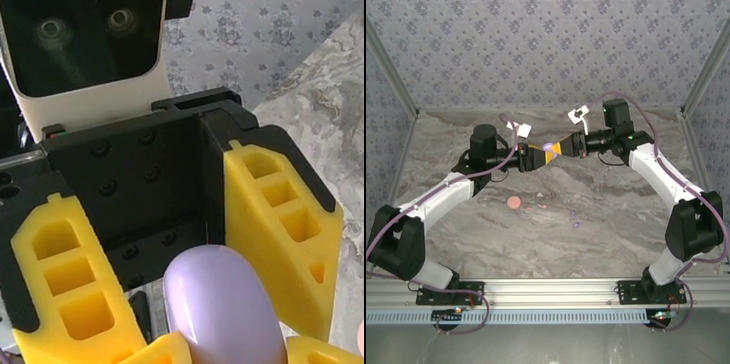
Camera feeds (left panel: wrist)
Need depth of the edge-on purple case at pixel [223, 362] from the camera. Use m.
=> 0.079
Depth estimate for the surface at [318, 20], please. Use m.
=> 0.681
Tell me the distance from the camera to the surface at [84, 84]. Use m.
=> 0.136
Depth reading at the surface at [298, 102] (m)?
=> 0.613
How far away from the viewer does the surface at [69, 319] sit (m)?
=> 0.103
